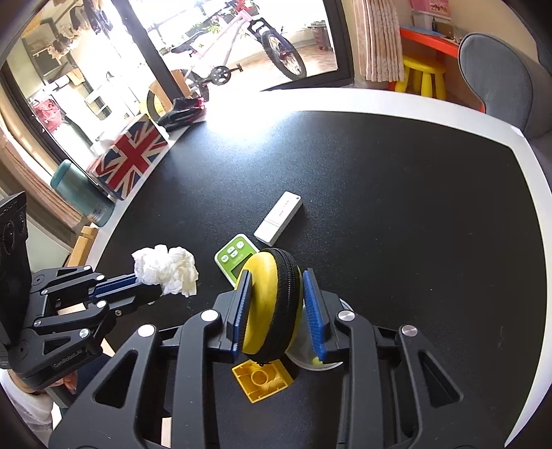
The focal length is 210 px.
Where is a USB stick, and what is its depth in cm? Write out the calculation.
Pixel: (279, 216)
Opposite edges: (261, 241), (295, 194)
Apparent size = √((295 - 261)² + (241 - 194)²) = 58 px
Real size ≈ 5.8 cm
Depth = focal length × real size / apparent size = 210 × 5.8 / 58 = 21.0 cm
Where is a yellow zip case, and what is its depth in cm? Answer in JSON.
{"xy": [264, 301], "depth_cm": 11.0}
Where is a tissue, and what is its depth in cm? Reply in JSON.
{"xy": [167, 269], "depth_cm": 12.9}
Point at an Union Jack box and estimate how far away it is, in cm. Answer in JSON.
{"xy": [129, 159], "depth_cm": 34.0}
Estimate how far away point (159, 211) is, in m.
0.29
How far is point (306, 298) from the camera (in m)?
0.10
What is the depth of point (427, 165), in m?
0.19
